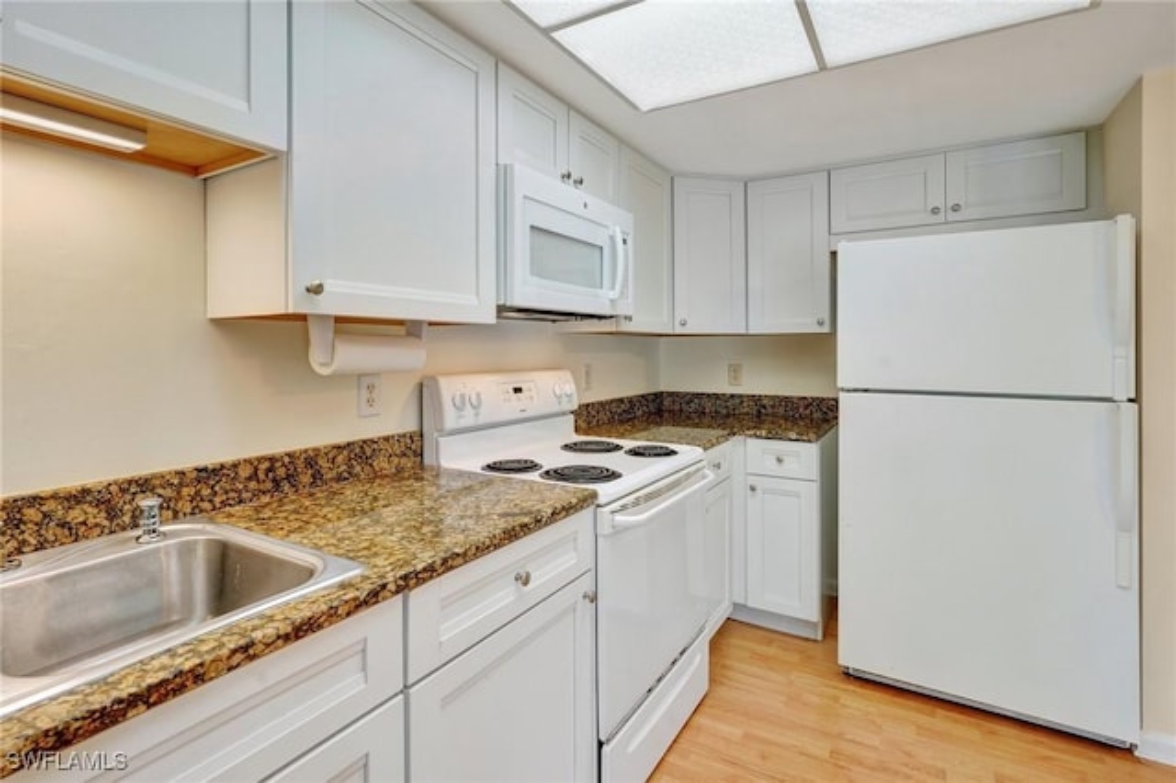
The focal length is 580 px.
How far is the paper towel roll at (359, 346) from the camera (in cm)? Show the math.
Endpoints: (308, 345), (425, 345)
Actual size ≈ 28.2 cm
Apparent size = 425 - 308 = 117 px
Distance from the camera = focal length · actual size / apparent size = 580 · 28.2 / 117 = 139.8 cm
